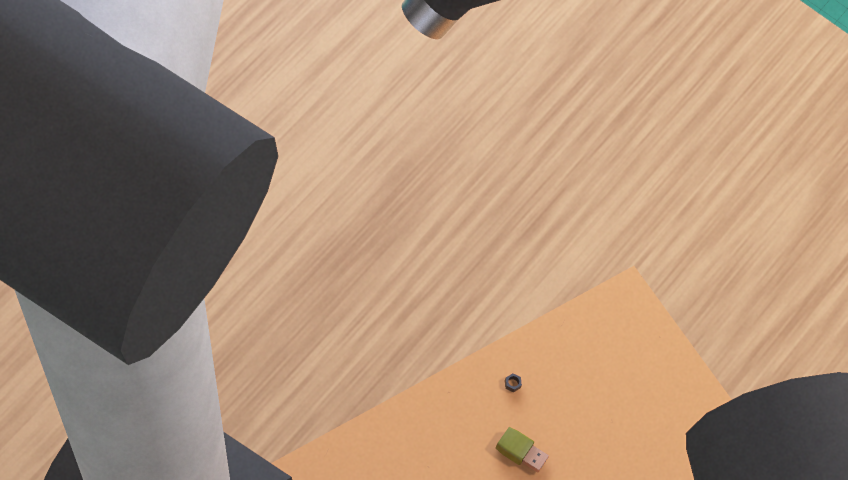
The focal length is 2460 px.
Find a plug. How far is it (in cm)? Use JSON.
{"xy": [521, 449], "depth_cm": 150.3}
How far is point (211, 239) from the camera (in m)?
0.882
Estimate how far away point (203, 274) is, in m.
0.900
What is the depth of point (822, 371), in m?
1.565
